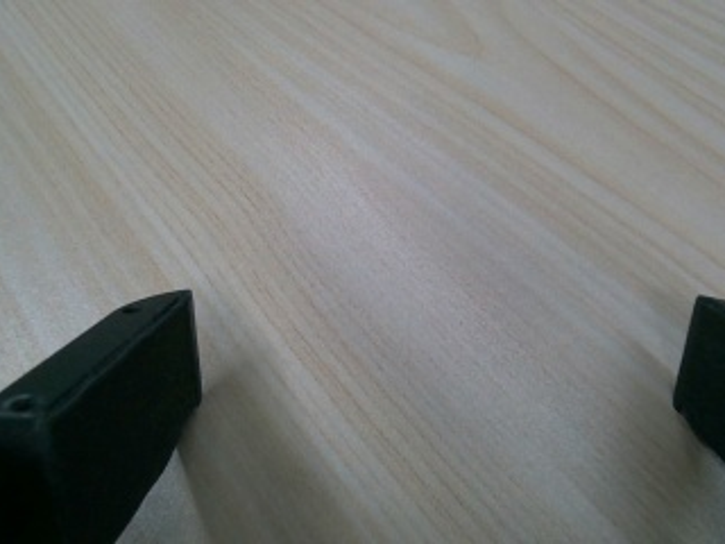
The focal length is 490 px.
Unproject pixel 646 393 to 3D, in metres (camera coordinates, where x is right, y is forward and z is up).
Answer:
(0.056, 0.094, -0.024)

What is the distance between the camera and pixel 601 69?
0.443 feet

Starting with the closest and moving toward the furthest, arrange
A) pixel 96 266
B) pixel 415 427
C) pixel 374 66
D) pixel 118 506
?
pixel 118 506, pixel 415 427, pixel 96 266, pixel 374 66

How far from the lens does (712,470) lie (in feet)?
0.285

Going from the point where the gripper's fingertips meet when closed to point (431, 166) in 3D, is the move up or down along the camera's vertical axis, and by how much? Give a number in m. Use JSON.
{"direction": "up", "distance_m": 0.033}

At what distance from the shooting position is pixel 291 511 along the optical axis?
88 millimetres

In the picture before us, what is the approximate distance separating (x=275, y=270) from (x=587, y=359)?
0.069 meters

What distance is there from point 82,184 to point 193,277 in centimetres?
4.1

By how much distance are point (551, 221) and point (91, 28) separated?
5.74 inches

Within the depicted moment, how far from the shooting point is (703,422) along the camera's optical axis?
0.081 m

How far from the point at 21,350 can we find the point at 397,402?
79 mm

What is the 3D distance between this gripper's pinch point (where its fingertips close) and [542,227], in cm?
3.2

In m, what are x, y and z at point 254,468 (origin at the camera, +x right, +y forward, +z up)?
(-0.020, 0.092, -0.036)

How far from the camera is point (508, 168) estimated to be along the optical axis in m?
0.120

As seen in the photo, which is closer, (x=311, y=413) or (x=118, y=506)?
(x=118, y=506)

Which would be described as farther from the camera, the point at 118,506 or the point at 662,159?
the point at 662,159

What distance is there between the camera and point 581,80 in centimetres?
13.3

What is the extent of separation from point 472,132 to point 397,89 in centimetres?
2.5

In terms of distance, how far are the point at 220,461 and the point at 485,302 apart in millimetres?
61

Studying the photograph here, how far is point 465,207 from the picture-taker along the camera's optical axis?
0.380 feet

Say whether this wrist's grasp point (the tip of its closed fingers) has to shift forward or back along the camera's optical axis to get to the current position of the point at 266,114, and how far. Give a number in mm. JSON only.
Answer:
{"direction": "forward", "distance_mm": 20}

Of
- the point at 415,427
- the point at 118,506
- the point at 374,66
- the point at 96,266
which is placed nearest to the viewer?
the point at 118,506

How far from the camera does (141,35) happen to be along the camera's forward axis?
150 mm

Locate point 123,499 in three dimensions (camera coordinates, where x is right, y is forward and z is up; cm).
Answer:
(-3.0, 6.3, -2.9)

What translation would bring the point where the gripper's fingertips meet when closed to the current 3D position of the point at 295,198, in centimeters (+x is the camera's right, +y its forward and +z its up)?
(-3.0, 0.7, 2.4)

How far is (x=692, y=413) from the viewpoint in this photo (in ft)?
0.286

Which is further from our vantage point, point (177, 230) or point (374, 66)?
point (374, 66)
